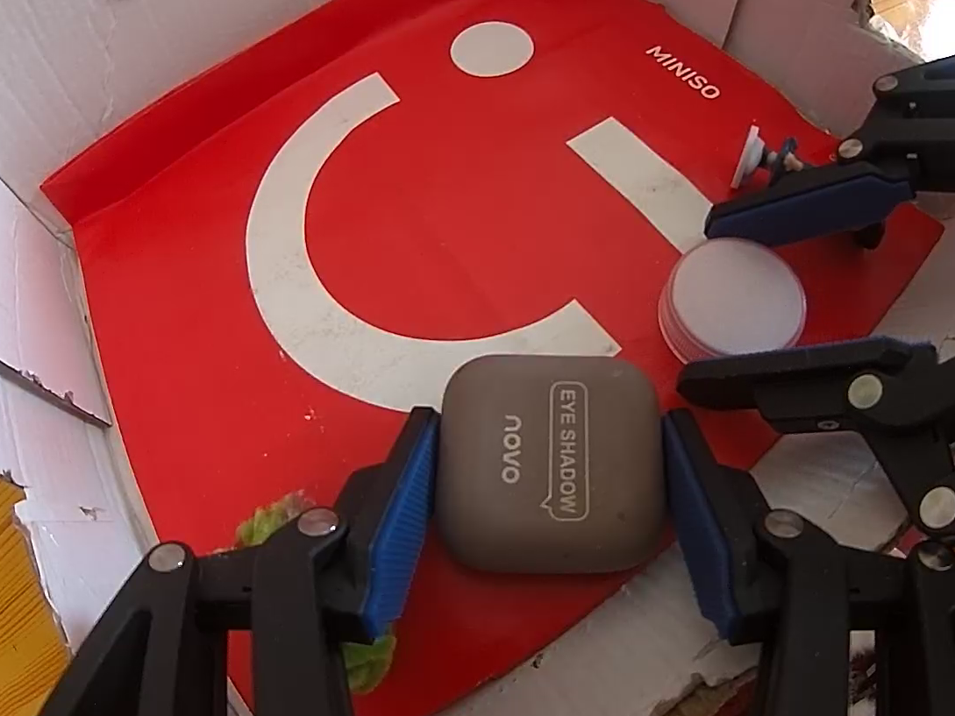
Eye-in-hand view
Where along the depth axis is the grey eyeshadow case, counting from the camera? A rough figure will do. 106 millimeters.
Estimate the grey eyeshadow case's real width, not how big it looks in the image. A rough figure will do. 46 millimeters.
